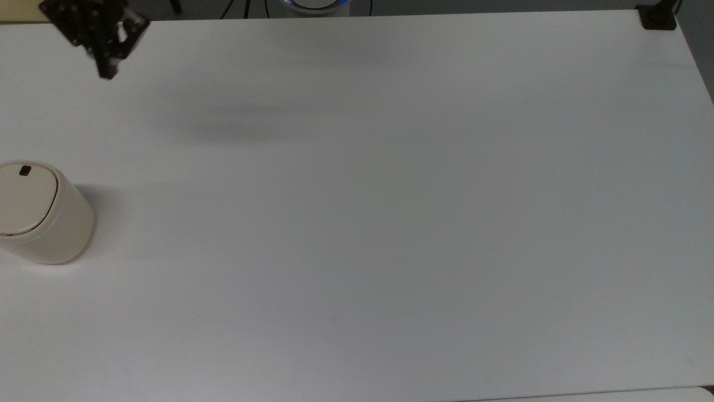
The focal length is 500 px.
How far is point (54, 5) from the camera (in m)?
0.59
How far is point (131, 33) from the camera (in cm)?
58.7
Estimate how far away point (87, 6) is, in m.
0.57
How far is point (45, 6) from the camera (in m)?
0.59
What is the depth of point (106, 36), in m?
0.60
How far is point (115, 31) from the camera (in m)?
0.62
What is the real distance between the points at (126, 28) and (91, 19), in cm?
3.7
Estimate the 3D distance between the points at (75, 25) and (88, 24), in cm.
1.6
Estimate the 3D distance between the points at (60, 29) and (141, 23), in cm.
10.5
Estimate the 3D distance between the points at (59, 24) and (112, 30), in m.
0.06
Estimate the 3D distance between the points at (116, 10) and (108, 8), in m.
0.009
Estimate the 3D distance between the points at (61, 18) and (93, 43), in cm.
4.2
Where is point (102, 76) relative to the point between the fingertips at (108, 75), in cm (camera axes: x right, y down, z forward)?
-0.3, 0.4, -1.0
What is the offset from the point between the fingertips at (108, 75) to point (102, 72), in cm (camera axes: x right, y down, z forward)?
-0.2, -0.1, -1.2
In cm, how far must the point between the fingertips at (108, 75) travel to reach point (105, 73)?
1.7
